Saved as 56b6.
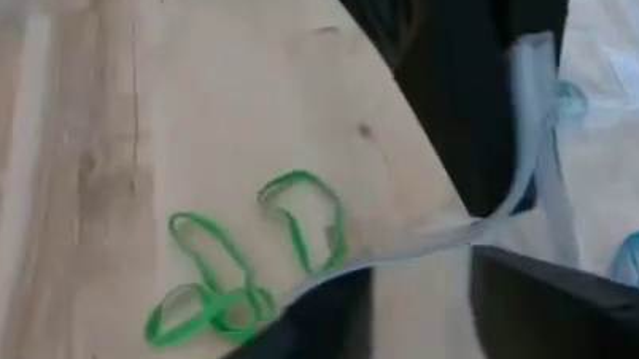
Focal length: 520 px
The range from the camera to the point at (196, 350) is 26cm.
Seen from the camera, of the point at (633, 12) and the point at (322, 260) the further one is the point at (633, 12).
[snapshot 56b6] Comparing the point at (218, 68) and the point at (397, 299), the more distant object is the point at (218, 68).
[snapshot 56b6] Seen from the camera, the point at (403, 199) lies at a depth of 29cm.
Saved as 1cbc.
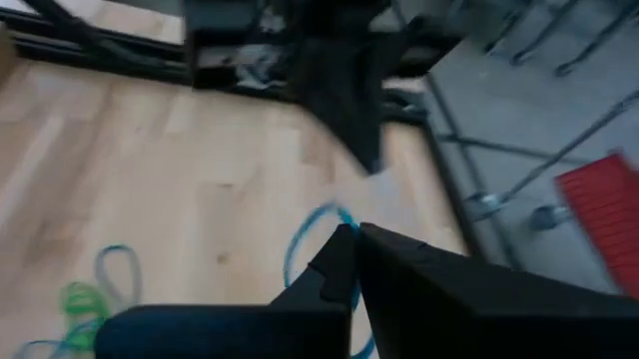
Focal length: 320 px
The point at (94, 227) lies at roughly 32cm from the camera.
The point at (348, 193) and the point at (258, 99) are 21cm apart.
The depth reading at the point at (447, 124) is 198cm.
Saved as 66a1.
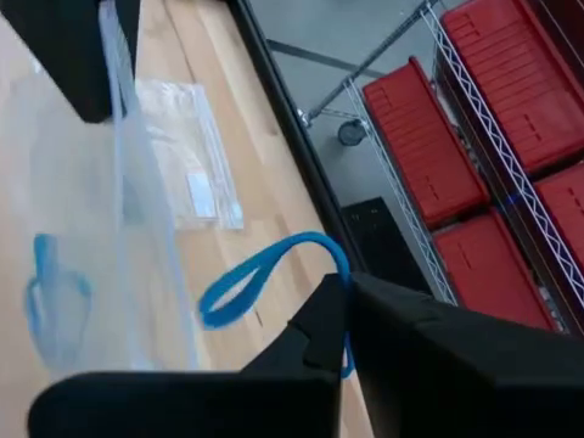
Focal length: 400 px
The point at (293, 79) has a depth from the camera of 191cm.
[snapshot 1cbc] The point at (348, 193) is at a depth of 45cm.
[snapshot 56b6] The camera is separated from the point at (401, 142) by 31cm.
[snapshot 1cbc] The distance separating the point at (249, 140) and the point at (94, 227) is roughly 21cm.
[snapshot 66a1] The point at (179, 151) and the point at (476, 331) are 35cm apart.
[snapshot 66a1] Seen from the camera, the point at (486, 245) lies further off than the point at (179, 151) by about 81cm.
